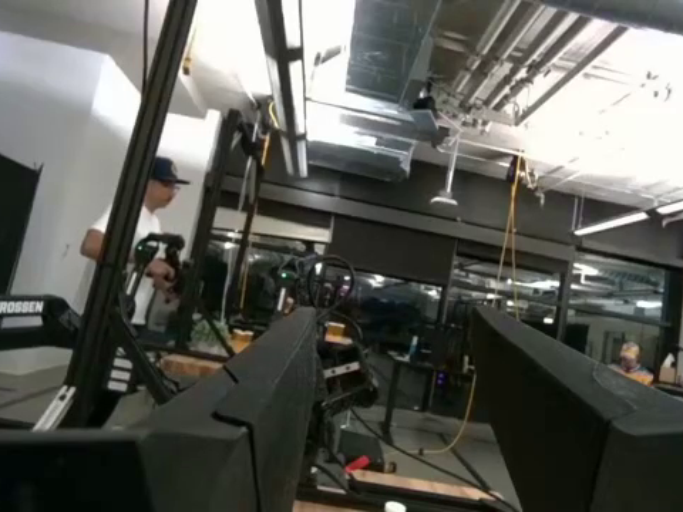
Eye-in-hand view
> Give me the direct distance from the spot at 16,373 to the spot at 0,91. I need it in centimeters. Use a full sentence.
Going straight from the spot at 16,373 to the spot at 0,91 covers 219 cm.
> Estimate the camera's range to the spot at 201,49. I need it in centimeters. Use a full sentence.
Looking through the camera, the spot at 201,49 is about 344 cm away.
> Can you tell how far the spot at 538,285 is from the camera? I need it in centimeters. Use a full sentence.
The z-distance from the camera to the spot at 538,285 is 466 cm.
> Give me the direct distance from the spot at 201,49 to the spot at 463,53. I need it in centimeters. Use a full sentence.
The spot at 201,49 and the spot at 463,53 are 189 cm apart.
